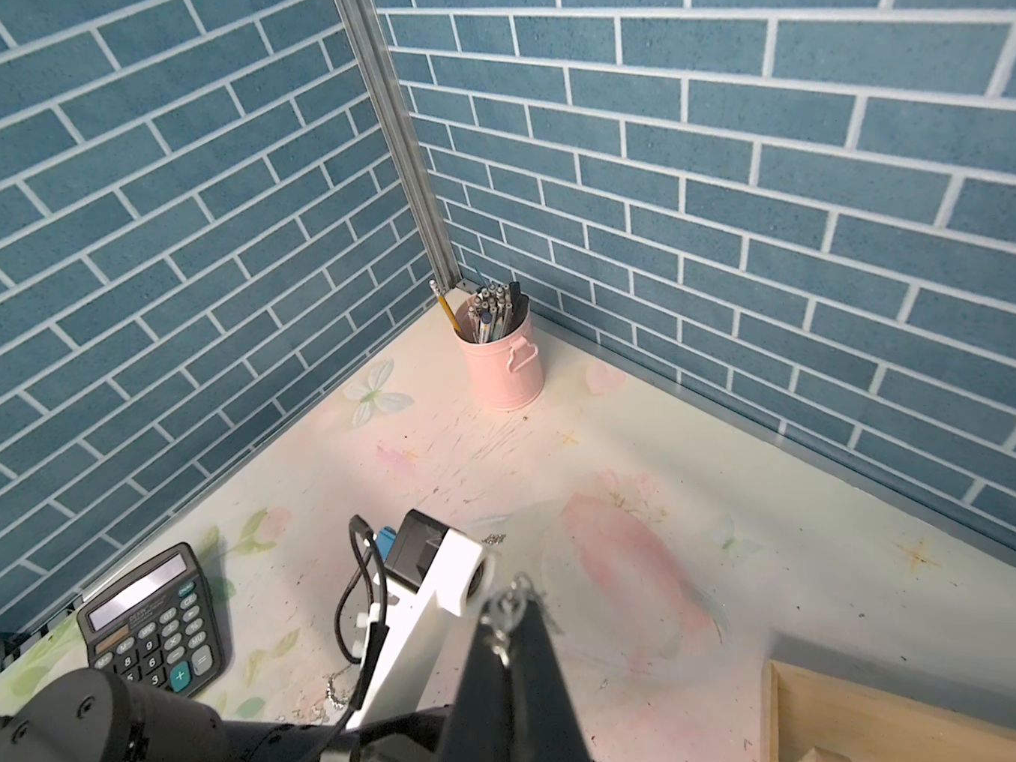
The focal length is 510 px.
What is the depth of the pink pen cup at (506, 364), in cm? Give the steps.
Physical size ~ 8.6 cm
Edge pixels: (470, 374), (539, 356)
Size in the image = sqrt((539 - 470)**2 + (374 - 356)**2) = 71 px
Distance from the camera = focal length * physical size / size in the image = 510 * 8.6 / 71 = 61.8 cm
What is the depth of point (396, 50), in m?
0.65
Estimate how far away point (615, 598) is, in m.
0.48
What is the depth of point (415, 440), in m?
0.65
